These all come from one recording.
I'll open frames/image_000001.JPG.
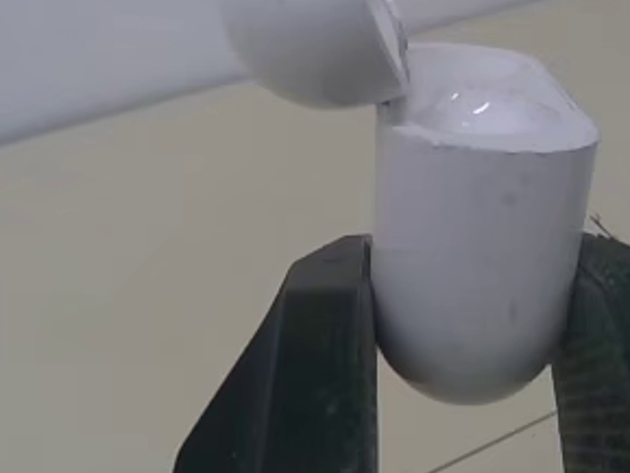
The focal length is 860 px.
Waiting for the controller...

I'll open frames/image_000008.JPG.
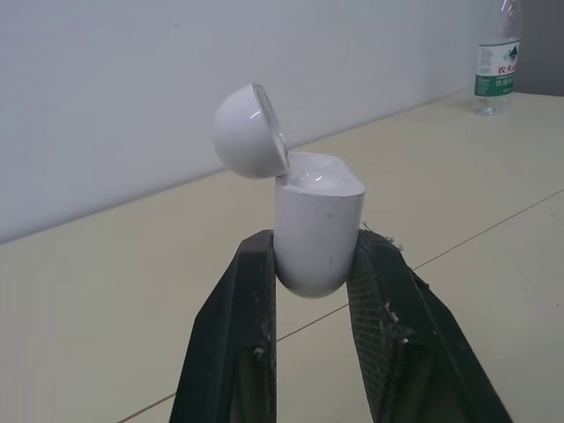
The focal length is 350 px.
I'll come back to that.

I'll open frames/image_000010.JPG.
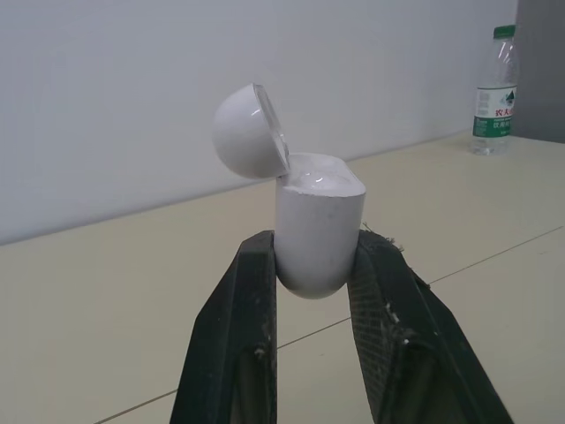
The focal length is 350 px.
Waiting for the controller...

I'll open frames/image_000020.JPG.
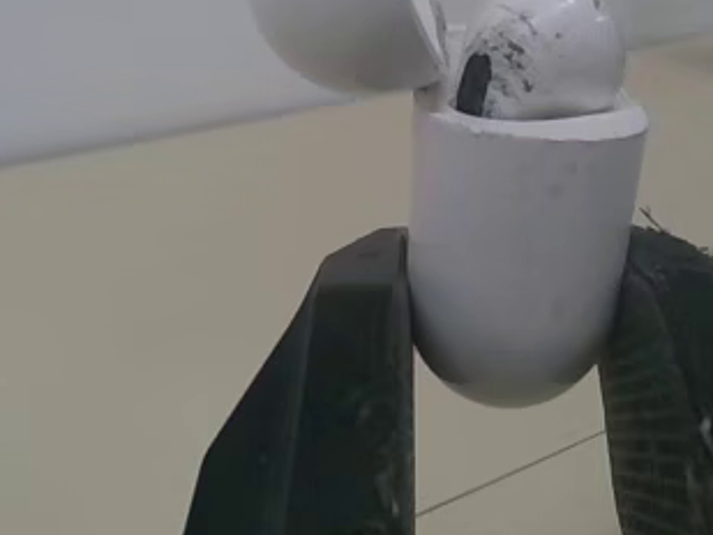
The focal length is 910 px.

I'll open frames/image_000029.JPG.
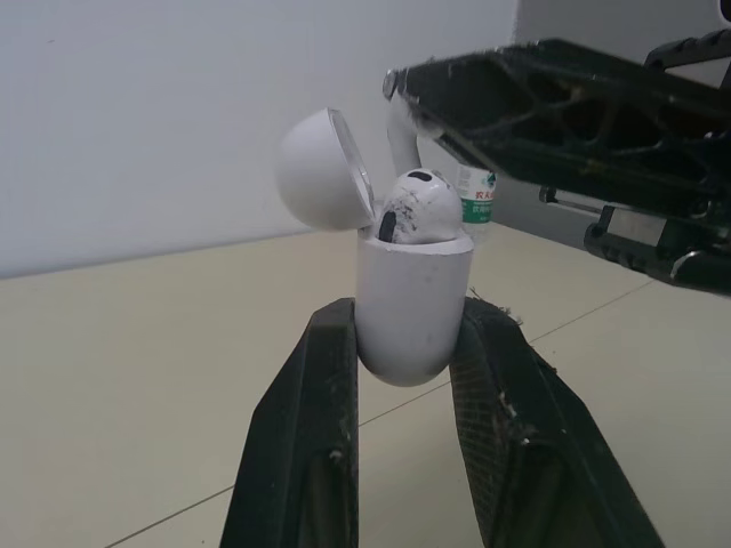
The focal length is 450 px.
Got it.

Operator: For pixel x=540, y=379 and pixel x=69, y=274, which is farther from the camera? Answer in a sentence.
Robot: Pixel x=69, y=274 is deeper.
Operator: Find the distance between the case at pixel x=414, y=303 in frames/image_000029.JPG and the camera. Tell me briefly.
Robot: Roughly 76 millimeters.
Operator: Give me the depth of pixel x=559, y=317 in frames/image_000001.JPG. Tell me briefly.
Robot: Roughly 82 millimeters.
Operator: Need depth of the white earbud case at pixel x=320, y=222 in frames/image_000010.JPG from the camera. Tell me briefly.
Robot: Maybe 75 millimeters.
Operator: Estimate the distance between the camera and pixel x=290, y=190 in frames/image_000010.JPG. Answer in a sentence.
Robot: That's 76 millimeters.
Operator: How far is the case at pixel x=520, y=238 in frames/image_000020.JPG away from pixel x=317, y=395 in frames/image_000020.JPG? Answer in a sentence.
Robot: It comes to 22 millimeters.
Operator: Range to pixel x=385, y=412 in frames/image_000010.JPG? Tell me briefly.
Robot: Estimated at 67 millimeters.
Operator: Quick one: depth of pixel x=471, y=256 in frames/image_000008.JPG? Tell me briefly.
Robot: Roughly 316 millimeters.
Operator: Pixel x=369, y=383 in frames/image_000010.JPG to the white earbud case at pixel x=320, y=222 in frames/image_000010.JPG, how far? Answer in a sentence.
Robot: The distance is about 36 millimeters.
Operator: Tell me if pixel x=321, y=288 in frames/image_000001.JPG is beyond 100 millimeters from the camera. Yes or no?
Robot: no
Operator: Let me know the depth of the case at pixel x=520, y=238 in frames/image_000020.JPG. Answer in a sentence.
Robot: It's roughly 76 millimeters from the lens.
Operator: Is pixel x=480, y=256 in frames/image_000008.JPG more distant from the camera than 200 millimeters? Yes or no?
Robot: yes
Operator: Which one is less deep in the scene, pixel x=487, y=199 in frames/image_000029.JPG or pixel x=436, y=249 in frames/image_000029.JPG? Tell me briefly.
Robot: Pixel x=436, y=249 in frames/image_000029.JPG, I think.
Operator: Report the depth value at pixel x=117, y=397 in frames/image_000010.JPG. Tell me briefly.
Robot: Close to 245 millimeters.
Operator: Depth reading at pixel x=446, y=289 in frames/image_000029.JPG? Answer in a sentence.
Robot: The camera is 77 millimeters from pixel x=446, y=289 in frames/image_000029.JPG.
